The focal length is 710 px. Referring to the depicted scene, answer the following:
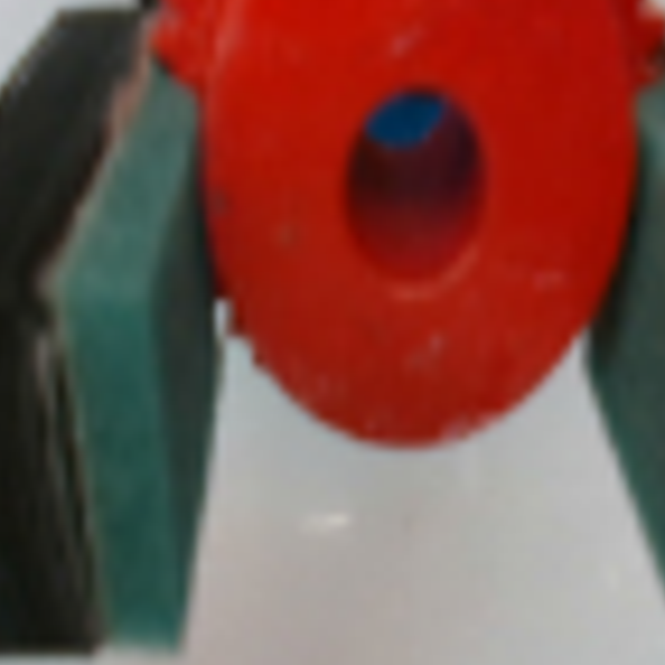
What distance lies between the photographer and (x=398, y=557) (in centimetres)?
33.6

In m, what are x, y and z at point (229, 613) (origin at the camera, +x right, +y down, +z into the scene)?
(-0.052, 0.143, 0.342)

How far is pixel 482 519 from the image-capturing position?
33.0cm

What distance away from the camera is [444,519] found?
1.083 ft

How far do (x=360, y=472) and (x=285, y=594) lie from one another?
76 millimetres

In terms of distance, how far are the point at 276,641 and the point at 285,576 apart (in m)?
0.04

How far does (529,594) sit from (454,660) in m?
0.05

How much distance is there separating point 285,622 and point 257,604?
0.057 ft

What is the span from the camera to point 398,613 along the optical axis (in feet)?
1.11

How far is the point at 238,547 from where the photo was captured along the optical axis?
33.6cm

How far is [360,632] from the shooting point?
341mm

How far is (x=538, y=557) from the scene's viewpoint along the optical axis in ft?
1.09

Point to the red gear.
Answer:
(407, 182)

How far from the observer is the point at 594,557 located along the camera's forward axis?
0.33 metres

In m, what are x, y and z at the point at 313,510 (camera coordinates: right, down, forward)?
(-0.009, 0.084, 0.329)
